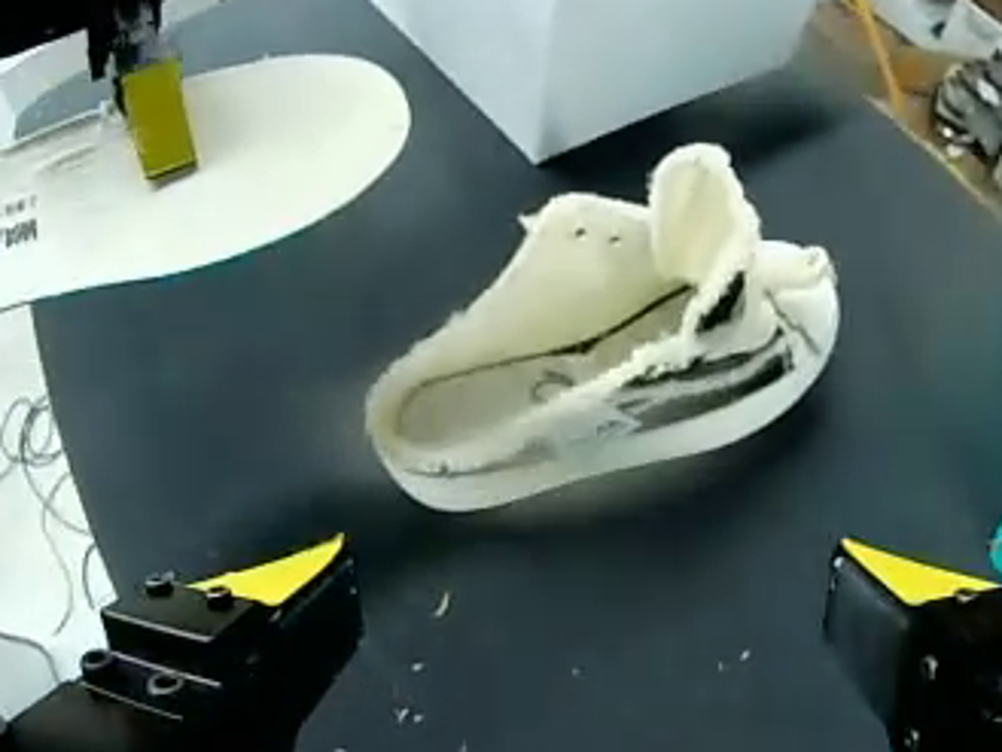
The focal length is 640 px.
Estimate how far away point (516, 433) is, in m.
0.27
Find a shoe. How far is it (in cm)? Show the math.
Location: (574, 330)
Endpoints: (370, 430), (820, 250)
Apparent span = sqrt((820 - 370)^2 + (430 - 250)^2) = 485 px
Real span ≈ 23.5 cm
Depth = focal length * real span / apparent span = 640 * 23.5 / 485 = 31.0 cm
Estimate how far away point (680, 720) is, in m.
0.26
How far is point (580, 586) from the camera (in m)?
0.29
